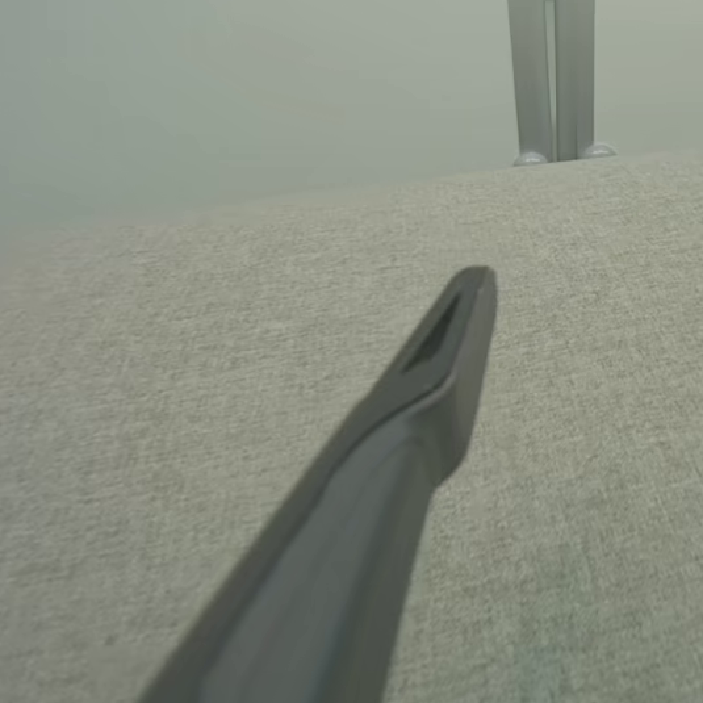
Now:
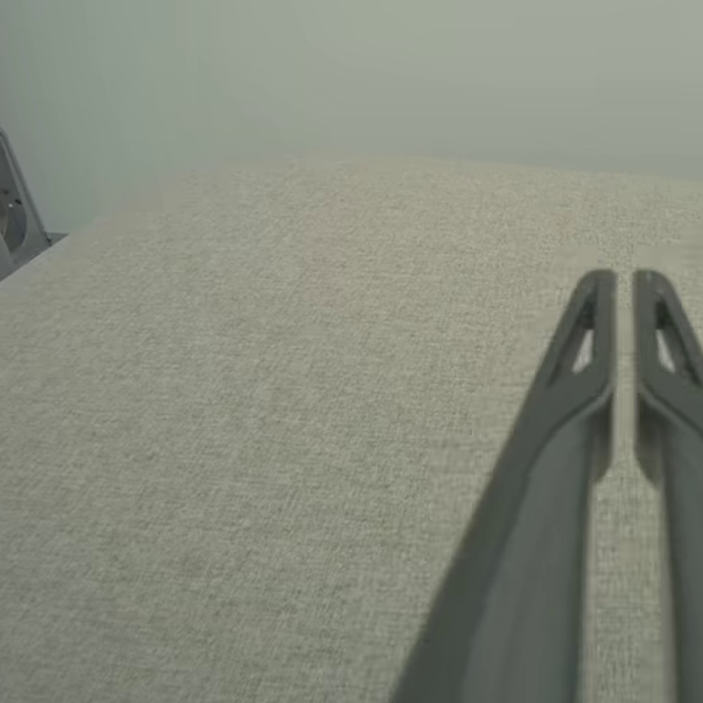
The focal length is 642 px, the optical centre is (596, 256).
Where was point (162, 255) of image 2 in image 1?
out of view
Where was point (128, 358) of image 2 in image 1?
out of view
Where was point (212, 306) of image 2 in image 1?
out of view
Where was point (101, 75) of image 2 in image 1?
out of view
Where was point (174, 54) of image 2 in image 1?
out of view
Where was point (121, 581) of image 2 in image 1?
out of view
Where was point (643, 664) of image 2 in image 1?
out of view
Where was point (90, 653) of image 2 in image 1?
out of view
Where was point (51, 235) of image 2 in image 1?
out of view
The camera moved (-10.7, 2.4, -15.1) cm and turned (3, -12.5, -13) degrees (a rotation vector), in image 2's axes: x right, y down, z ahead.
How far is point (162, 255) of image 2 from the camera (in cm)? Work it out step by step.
Match in image 1: out of view, so can't triangulate
Depth ≈ 35.3 cm
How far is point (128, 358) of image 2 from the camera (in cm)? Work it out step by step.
Match in image 1: out of view, so can't triangulate
Depth ≈ 27.9 cm
